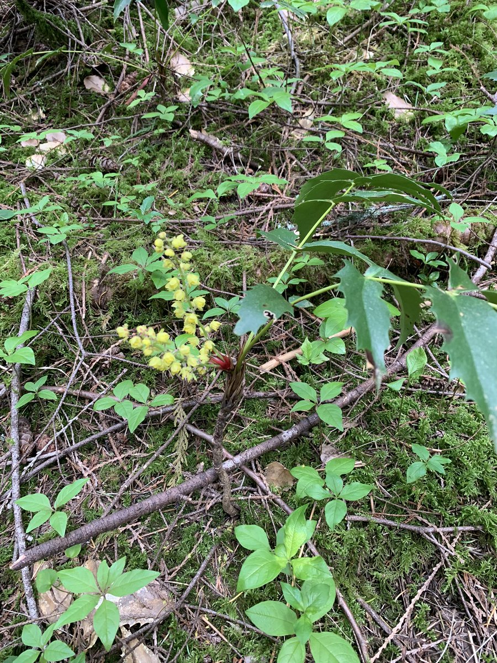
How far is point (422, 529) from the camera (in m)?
0.37
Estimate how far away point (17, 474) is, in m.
0.39
